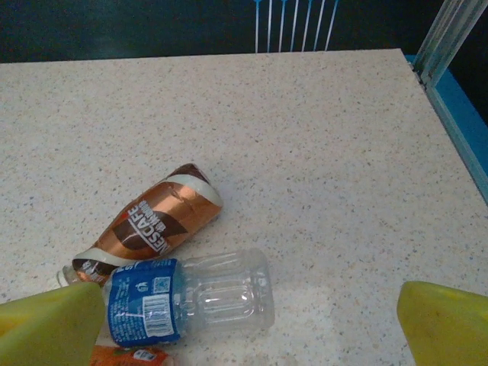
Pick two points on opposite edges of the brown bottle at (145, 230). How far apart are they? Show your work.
Actual span ≈ 13.5 cm
Edges: (80, 279), (210, 183)
Span in the image = √((210 − 80)² + (279 − 183)²) = 162 px
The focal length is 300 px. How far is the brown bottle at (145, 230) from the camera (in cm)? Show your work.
Depth = focal length × actual span ÷ span in the image = 300 × 13.5 ÷ 162 = 25.0 cm
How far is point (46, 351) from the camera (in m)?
0.07
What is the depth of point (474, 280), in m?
0.28
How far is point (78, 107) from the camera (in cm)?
41.0
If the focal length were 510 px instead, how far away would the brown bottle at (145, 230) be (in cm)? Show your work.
Depth = focal length × actual span ÷ span in the image = 510 × 13.5 ÷ 162 = 42.5 cm
